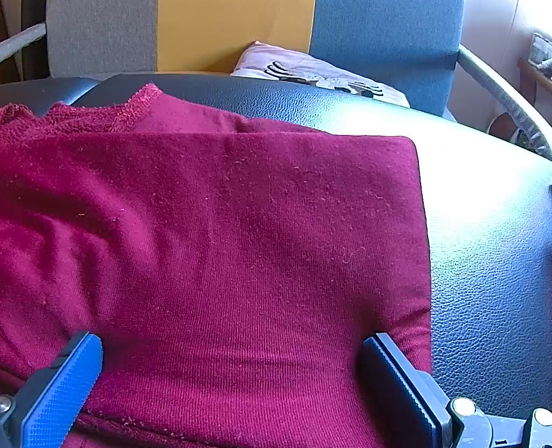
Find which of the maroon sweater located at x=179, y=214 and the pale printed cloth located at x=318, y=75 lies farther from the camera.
pale printed cloth
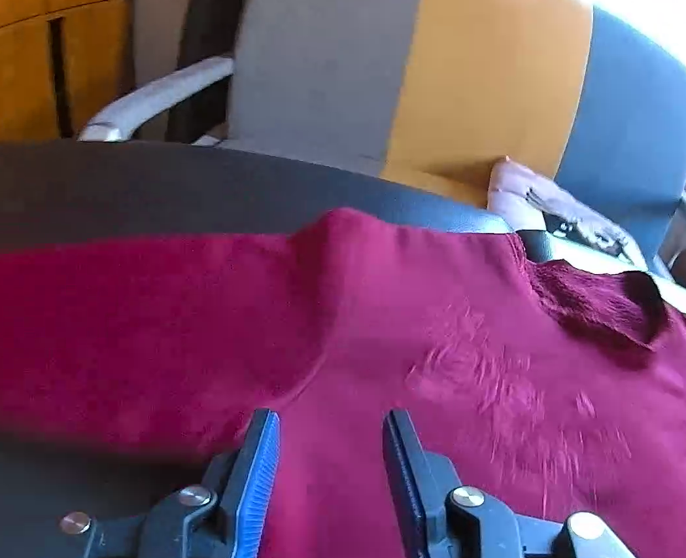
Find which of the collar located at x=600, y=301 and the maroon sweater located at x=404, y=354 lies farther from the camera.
collar
